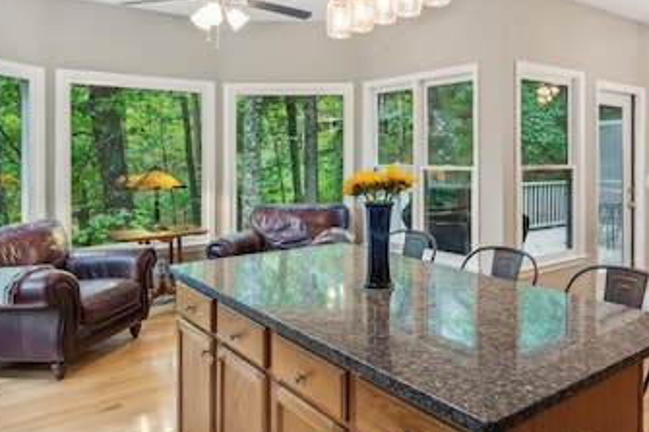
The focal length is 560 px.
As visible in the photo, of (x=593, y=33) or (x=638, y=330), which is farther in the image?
(x=593, y=33)

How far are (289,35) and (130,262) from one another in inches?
104

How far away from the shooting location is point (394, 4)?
2010 millimetres

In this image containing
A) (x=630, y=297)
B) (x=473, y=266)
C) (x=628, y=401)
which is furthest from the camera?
(x=473, y=266)

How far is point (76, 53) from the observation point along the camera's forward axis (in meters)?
5.35

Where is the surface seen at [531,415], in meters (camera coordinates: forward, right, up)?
(1.18, 0.44, -0.42)

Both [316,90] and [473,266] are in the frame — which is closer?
[473,266]

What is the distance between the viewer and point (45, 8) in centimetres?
514

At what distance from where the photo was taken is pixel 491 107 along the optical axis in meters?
4.15

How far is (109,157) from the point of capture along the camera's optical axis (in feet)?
18.6

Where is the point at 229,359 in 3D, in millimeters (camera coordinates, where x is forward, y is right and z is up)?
(2288, -330, -525)

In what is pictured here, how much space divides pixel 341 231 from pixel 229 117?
5.60 feet

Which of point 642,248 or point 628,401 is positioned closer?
point 628,401

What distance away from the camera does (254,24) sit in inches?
227

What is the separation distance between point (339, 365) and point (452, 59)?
3.47 metres

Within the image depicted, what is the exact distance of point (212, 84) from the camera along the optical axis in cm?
588

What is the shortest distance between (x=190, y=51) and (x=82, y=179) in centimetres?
153

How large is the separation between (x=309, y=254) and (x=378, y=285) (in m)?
0.87

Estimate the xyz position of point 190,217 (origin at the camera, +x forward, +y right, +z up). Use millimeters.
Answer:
(6008, -1269, 10)

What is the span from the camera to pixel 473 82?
4.29m

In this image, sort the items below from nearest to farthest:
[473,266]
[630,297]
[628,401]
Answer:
[628,401] → [630,297] → [473,266]

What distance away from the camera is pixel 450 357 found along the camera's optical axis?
1.49 metres

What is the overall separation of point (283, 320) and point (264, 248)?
371 centimetres
